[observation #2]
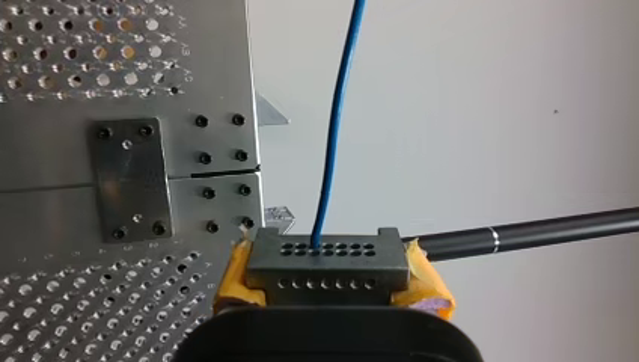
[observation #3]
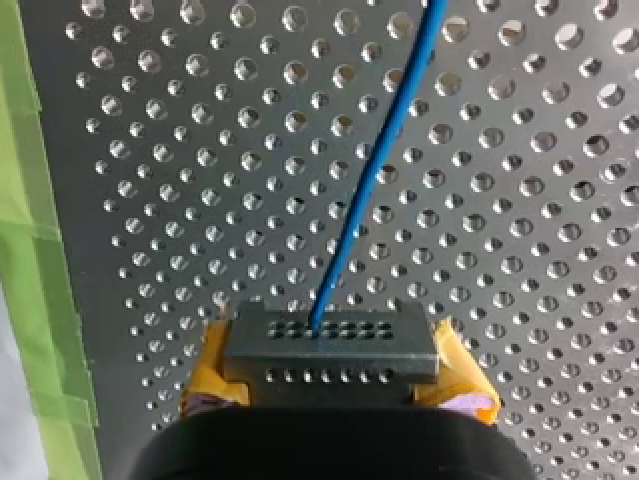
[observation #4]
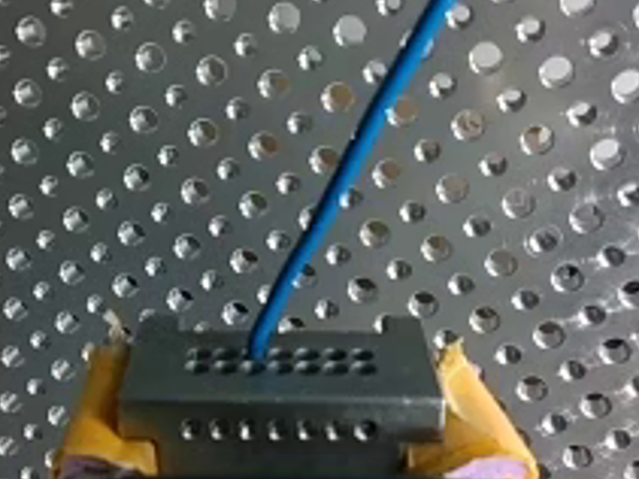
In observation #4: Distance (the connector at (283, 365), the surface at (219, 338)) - 0.4 inches
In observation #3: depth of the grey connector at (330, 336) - 4.8 inches
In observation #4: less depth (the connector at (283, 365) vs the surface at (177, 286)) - the connector at (283, 365)
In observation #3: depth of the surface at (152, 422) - 14.9 inches
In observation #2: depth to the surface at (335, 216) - 17.8 inches
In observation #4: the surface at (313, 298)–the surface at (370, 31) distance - 3.5 inches
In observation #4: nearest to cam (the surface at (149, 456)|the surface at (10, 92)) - the surface at (149, 456)
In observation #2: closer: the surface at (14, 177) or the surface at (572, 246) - the surface at (14, 177)
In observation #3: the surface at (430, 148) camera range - 9.8 inches
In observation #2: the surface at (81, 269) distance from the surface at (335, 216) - 9.0 inches
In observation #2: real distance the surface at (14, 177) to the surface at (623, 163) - 24.0 inches
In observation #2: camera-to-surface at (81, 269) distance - 14.7 inches
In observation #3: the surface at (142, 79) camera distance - 9.9 inches
